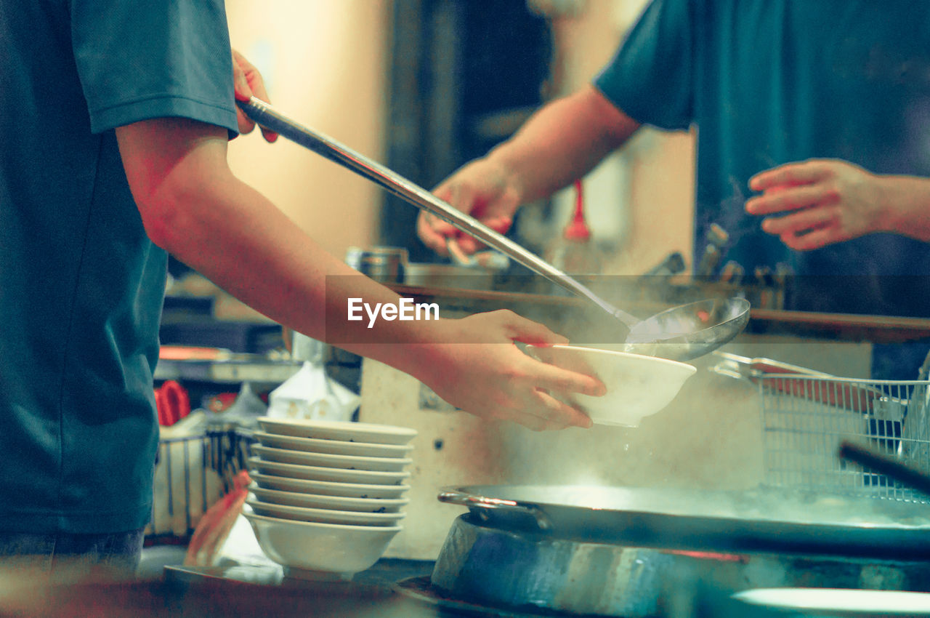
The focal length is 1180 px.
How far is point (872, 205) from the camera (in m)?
1.650
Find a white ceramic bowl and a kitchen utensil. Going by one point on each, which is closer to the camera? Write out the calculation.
White ceramic bowl: at (620, 381), depth ≈ 98.2 cm
Kitchen utensil: at (485, 235), depth ≈ 115.5 cm
Depths: 98.2 < 115.5
Closer: white ceramic bowl
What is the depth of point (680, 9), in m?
2.107
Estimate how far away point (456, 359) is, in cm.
100.0
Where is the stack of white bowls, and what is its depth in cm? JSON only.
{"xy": [326, 494], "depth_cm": 112.1}
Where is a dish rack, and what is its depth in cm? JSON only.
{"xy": [193, 478], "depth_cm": 161.3}
